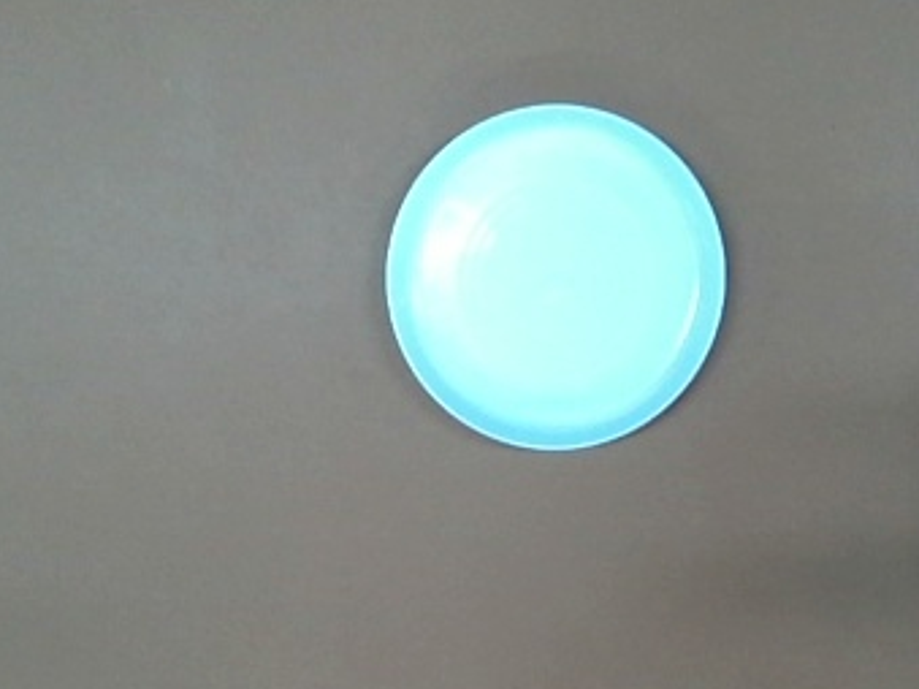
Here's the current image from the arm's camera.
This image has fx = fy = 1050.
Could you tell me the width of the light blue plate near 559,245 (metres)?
It measures about 0.186 m.
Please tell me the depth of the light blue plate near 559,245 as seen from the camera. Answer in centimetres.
58.3 cm from the camera.
